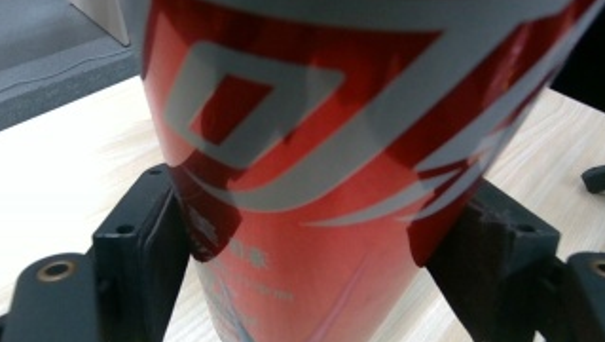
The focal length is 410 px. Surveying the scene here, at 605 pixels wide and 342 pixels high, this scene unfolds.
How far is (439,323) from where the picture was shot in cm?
30.4

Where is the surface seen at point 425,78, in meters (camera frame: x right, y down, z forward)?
(0.013, -0.009, 0.043)

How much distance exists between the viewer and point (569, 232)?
377mm

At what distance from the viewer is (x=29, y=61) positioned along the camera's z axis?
152.3 cm

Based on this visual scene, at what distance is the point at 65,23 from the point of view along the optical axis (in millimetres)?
1742

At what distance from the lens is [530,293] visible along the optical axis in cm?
7.4

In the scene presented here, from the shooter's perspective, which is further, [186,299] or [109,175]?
[109,175]

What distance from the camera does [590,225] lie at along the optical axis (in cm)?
38.6

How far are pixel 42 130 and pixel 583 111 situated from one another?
601 millimetres

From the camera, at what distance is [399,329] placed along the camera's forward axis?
297mm

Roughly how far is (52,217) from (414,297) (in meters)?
0.295

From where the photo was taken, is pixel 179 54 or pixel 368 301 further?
pixel 368 301

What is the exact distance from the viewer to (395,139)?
49mm

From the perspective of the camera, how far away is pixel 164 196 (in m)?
0.083

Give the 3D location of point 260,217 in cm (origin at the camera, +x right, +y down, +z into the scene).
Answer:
(-0.6, 0.7, 6.0)

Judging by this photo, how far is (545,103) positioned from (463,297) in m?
0.504

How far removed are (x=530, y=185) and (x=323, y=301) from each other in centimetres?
39.9

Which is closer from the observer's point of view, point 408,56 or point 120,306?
point 408,56

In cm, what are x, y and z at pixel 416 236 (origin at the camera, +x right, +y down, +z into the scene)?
(1.9, 1.1, 7.0)

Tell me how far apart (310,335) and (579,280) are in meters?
0.049

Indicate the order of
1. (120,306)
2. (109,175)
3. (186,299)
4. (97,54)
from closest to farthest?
(120,306), (186,299), (109,175), (97,54)

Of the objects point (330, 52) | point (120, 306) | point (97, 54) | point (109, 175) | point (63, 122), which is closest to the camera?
point (330, 52)

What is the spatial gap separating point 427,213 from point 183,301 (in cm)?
26.4
